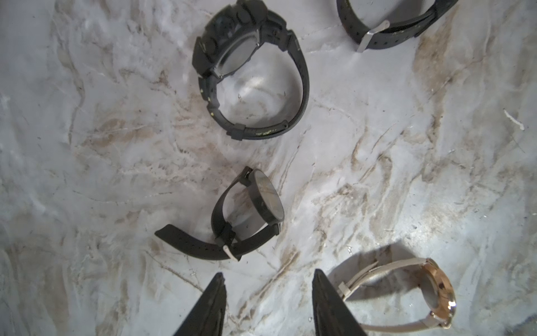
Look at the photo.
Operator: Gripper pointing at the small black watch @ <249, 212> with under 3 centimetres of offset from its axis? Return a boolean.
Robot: True
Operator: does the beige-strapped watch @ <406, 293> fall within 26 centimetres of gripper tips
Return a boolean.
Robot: True
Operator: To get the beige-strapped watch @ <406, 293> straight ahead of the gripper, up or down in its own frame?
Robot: Down.
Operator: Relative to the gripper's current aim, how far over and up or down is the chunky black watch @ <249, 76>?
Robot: 1.3 centimetres to the left, then 8.6 centimetres up.
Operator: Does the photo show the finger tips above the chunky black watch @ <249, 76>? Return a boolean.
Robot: False.
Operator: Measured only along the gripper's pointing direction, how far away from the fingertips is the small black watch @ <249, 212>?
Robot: 6.6 centimetres.
